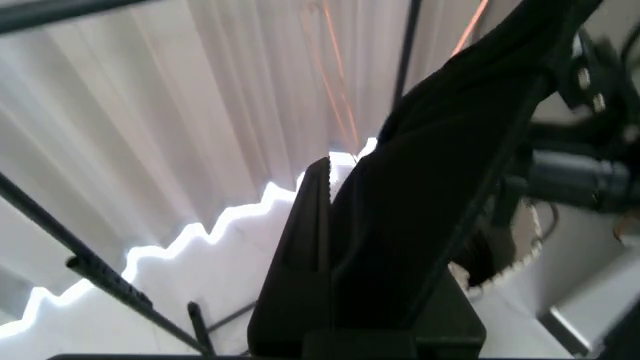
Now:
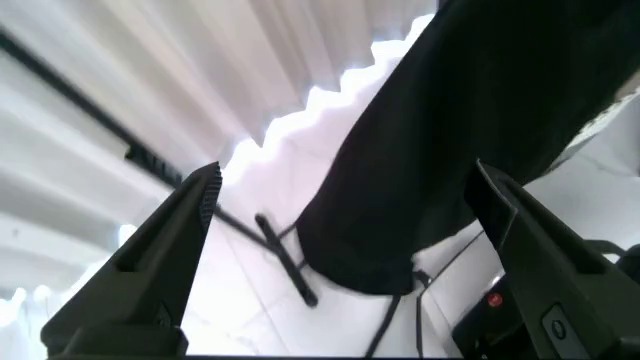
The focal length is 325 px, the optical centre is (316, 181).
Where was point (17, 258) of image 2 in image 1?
out of view
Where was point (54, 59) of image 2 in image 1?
[19, 133]
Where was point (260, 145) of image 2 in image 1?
[208, 231]
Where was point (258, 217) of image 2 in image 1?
[191, 306]
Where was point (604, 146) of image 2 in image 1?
[511, 282]
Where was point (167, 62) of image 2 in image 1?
[134, 148]
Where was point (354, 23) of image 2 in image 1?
[316, 137]
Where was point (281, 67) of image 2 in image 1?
[243, 164]
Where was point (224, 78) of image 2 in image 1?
[186, 167]
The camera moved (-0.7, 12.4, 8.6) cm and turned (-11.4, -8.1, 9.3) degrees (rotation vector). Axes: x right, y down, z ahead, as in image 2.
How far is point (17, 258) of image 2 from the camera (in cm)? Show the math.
In image 1: out of view, so can't triangulate
Depth ≈ 103.9 cm
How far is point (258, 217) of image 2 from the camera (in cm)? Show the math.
In image 1: (191, 306)
Lens distortion: small
Corrected for the turn = (191, 306) rotated by (11.4, 8.1, -9.3) degrees = (261, 246)
Shift in y = 246 − 217 = 29 px
Pixels from centre = 246 − 181 = 65 px
Depth = (focal length × move down − pixels from centre × move ahead) / shift = (325 × 12.4 − 65 × 8.6) / 29 = (4030 − 559) / 29 = 3471 / 29 = 119.7 cm
